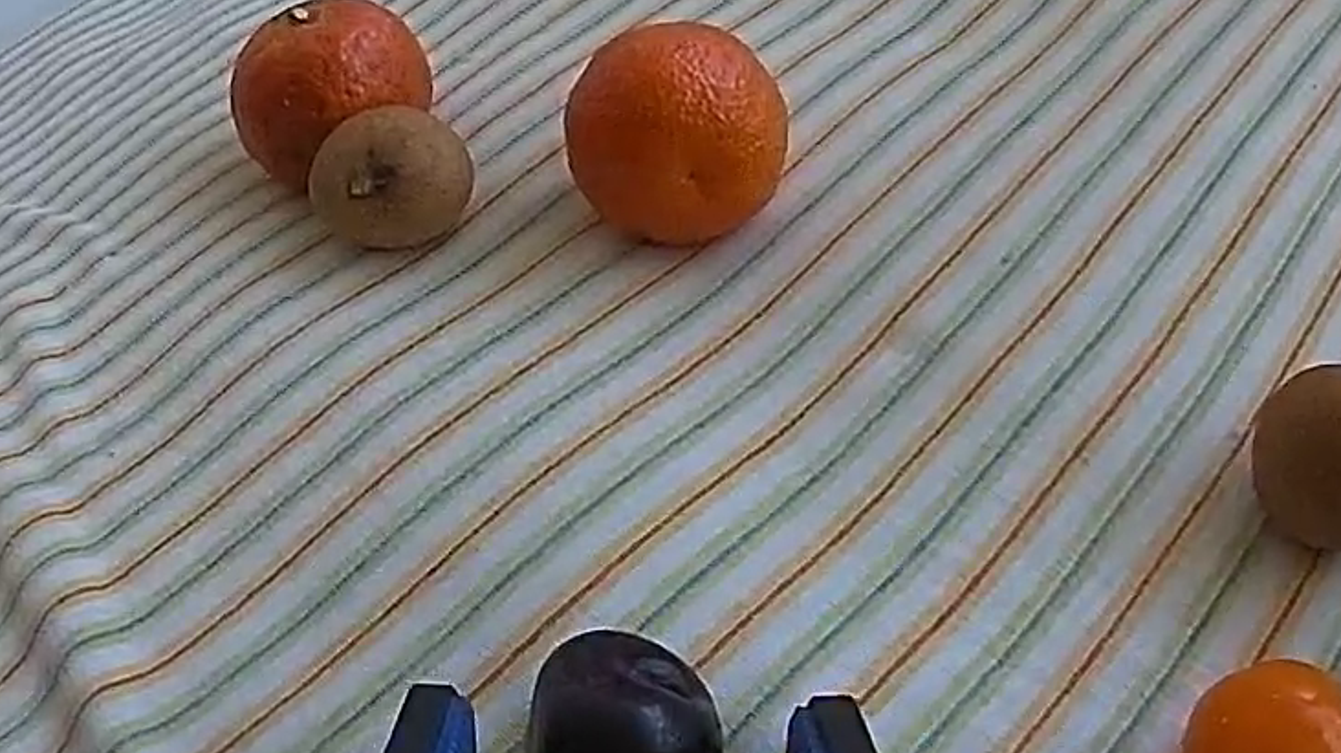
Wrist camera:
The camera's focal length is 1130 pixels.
> If a sideways scanning beam hits the kiwi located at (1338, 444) after the orange located at (676, 121), is it travelling toward the right or left?
A) right
B) left
A
> When the kiwi is spotted before the orange located at (676, 121) during a straight side-to-side glance across the photo, toward which side, left or right, is the glance moving?
A) right
B) left
B
> For a loop over y counting down from height-1 in top-left-origin pixel coordinates, which is reached first, the orange located at (676, 121) or the kiwi?
A) the orange
B) the kiwi
B
